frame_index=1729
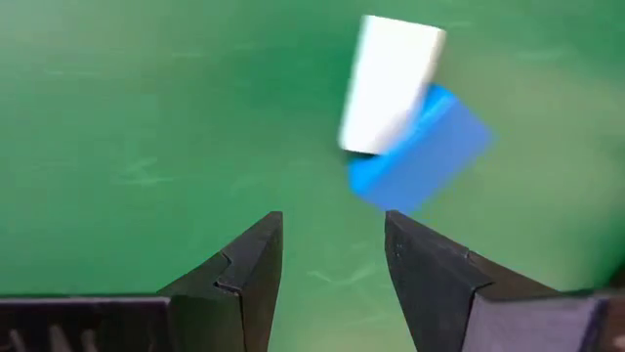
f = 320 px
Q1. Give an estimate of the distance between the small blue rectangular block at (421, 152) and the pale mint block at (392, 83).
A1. About 3.6cm apart.

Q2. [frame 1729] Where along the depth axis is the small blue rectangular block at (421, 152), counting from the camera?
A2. Approximately 15.3cm.

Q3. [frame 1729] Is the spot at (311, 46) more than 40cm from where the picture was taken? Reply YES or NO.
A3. NO

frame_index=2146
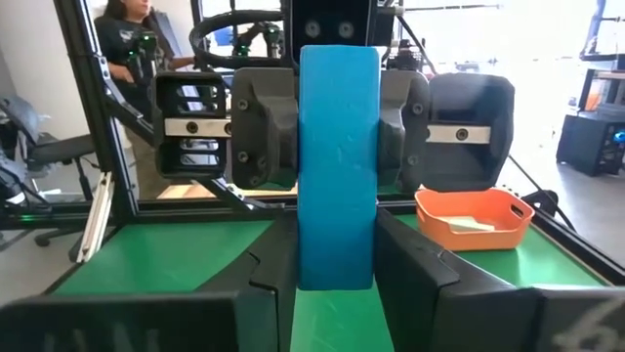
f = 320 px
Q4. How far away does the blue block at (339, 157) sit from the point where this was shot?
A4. Its depth is about 9.7cm.

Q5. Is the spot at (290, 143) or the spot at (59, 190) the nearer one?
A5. The spot at (290, 143), by the look of it.

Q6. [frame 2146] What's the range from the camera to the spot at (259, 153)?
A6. It's 15.5cm away.

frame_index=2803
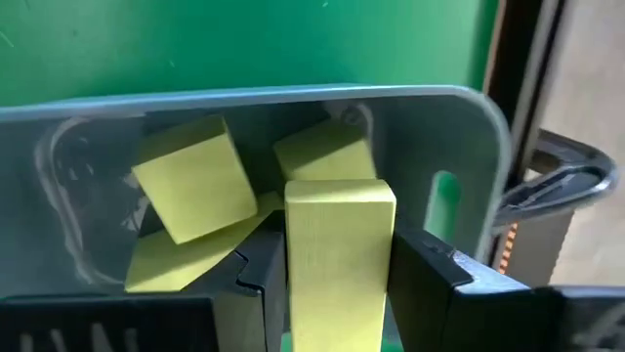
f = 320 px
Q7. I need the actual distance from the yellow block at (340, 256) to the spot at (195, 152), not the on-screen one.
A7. They're about 5.8cm apart.

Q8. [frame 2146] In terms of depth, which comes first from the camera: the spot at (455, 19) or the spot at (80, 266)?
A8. The spot at (80, 266), by the look of it.

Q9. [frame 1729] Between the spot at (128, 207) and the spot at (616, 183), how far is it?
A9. Roughly 29.8cm.

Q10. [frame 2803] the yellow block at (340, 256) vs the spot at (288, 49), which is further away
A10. The spot at (288, 49) is the farther one.

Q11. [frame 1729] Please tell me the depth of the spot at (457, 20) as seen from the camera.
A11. It's about 14.9cm away.

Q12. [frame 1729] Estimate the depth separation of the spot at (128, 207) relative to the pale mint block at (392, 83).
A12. By about 4.8cm.

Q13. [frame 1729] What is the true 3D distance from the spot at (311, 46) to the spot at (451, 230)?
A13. About 14.1cm.

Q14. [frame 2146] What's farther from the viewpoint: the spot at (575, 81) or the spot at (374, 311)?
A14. The spot at (575, 81), it's more distant.

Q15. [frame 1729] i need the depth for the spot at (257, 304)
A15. Roughly 7.1cm.

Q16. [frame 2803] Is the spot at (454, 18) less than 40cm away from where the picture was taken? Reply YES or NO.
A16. YES

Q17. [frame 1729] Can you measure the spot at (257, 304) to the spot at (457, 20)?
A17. Around 15.2cm, point to point.

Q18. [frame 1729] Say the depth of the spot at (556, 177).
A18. I'd estimate 18.6cm.

